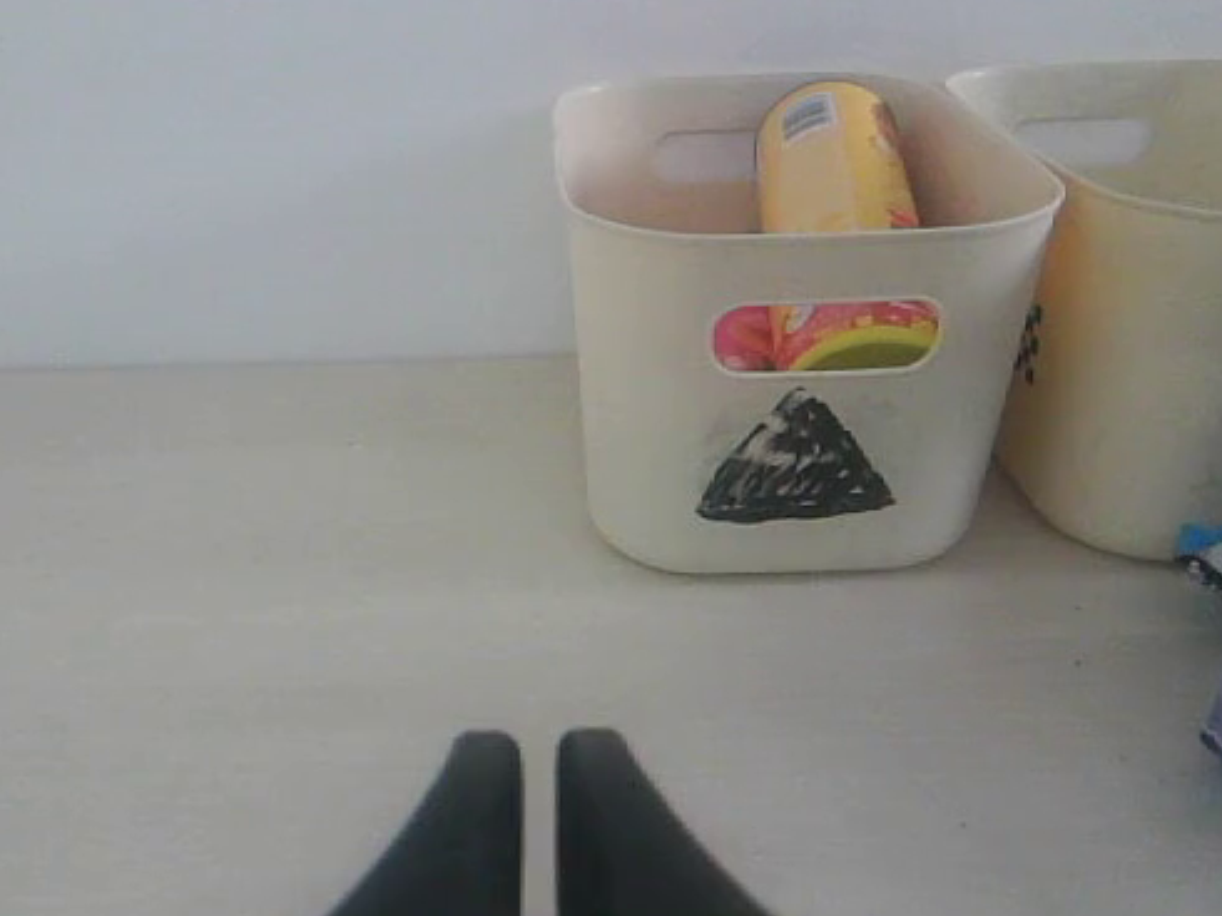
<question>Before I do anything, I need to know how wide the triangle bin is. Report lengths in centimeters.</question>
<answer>around 15.9 cm</answer>
